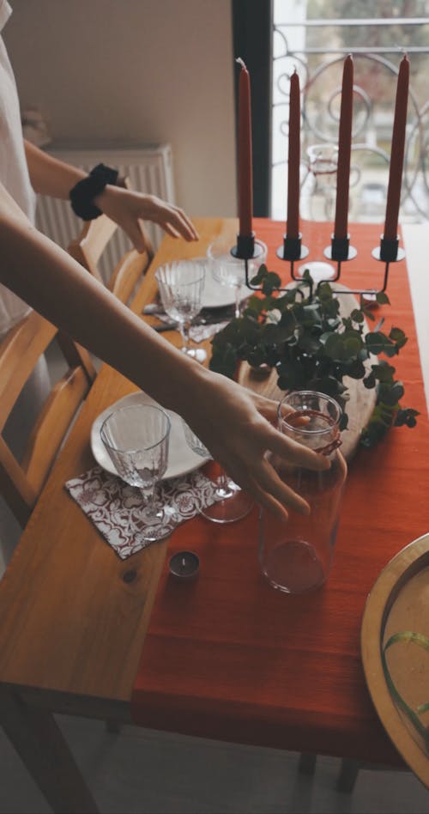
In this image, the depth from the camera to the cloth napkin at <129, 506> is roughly 4.4ft.
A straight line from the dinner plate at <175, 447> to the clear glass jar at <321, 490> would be 0.9ft long.
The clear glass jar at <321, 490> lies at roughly 4.0ft from the camera.
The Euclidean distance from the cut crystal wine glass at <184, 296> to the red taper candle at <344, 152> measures 1.2ft.
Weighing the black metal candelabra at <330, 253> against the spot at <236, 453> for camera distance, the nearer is the spot at <236, 453>.
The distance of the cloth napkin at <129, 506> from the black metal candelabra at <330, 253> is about 1.4ft.
